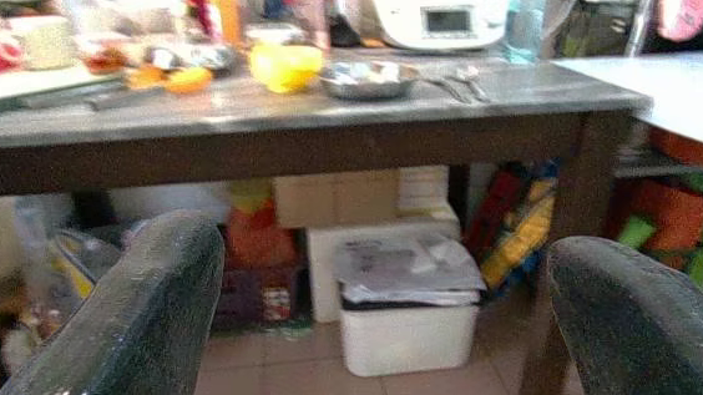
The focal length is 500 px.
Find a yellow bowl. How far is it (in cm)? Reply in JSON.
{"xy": [282, 67], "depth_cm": 73.6}
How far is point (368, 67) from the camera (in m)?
0.802
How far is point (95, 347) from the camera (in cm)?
6.1
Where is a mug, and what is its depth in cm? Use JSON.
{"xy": [44, 35], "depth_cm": 86.6}
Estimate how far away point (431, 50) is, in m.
1.019
